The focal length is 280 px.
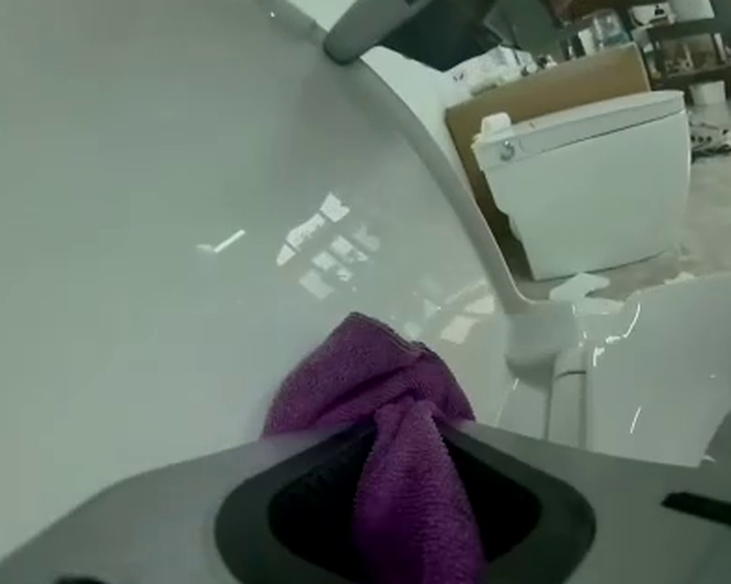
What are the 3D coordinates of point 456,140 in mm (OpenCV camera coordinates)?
(381, -653, 1071)

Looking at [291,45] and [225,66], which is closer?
[225,66]

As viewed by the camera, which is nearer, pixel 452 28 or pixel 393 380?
pixel 393 380

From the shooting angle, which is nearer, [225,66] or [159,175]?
[159,175]

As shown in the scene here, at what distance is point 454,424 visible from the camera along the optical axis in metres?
0.09

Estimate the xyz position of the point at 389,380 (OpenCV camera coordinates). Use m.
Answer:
(0.009, 0.036, 0.111)

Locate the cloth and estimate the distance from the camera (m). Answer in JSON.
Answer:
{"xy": [406, 449], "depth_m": 0.083}

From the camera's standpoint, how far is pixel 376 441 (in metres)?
0.09

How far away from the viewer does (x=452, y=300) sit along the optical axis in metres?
0.20

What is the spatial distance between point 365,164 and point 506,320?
17.0 cm

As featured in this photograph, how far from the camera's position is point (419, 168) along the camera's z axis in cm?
20.1

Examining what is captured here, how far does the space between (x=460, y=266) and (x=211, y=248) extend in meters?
0.17

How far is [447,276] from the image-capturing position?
204 millimetres

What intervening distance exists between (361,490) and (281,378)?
5.7 centimetres

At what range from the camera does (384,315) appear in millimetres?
163

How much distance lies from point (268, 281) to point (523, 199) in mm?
826

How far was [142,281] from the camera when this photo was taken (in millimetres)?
92

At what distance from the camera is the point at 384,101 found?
18.4 cm

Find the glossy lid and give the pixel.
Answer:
(41, 237)
